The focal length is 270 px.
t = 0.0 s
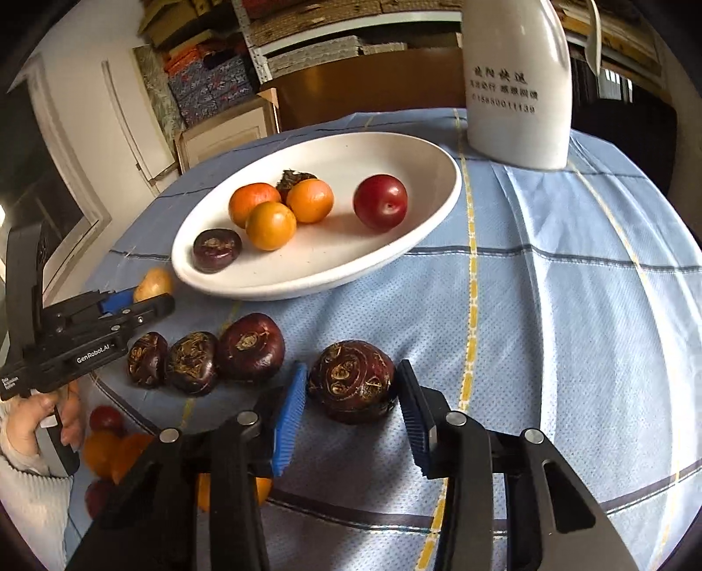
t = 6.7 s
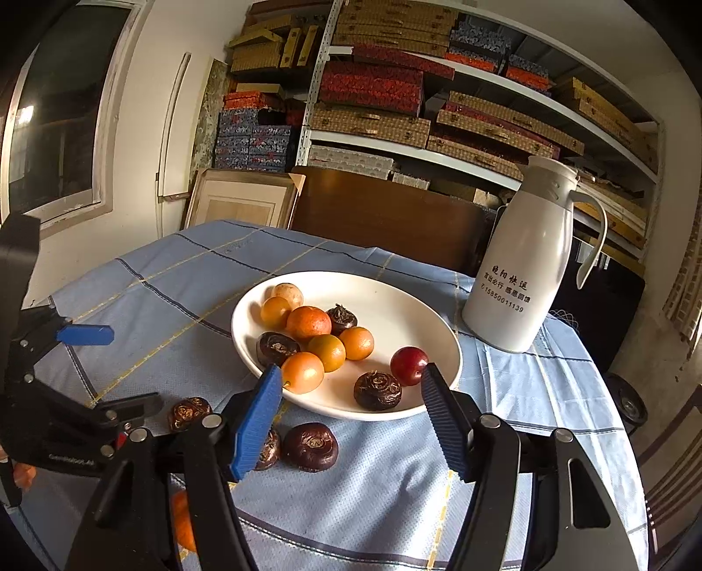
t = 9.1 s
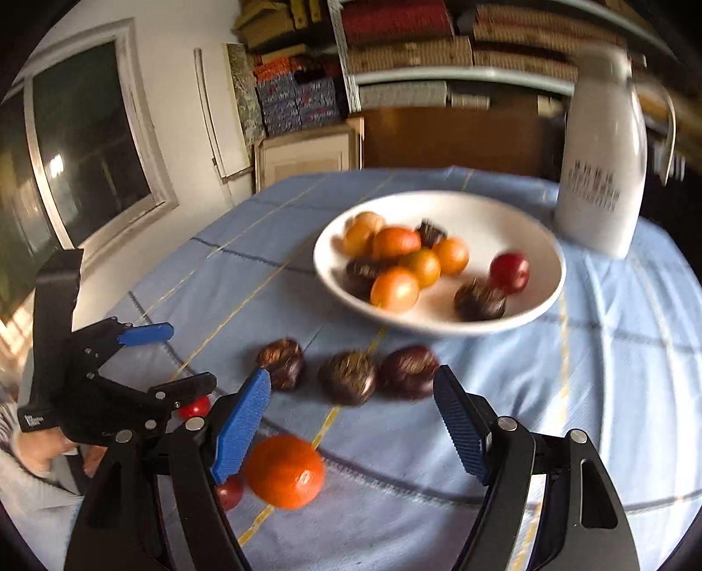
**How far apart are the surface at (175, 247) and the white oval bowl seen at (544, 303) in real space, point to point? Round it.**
56 inches

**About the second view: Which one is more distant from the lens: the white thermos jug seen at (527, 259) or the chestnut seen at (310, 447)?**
the white thermos jug

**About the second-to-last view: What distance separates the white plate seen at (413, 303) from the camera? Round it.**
15 inches

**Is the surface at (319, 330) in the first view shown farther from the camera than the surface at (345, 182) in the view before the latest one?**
no

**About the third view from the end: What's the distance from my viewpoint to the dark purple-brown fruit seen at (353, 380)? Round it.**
4 inches

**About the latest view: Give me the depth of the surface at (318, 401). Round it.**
7 inches

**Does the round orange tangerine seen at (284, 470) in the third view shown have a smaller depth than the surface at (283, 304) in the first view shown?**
yes

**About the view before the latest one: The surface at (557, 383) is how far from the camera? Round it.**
12 inches

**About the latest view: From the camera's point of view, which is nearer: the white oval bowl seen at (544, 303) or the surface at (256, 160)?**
the white oval bowl seen at (544, 303)

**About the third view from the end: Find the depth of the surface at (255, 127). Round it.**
38 inches

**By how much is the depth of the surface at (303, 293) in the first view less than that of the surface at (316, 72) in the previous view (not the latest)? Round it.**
31 inches

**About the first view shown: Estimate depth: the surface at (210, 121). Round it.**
38 inches

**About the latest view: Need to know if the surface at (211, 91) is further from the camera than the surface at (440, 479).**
yes

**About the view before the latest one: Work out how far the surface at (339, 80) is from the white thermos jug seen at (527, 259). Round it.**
42 inches

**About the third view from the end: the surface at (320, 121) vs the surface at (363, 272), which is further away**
the surface at (320, 121)

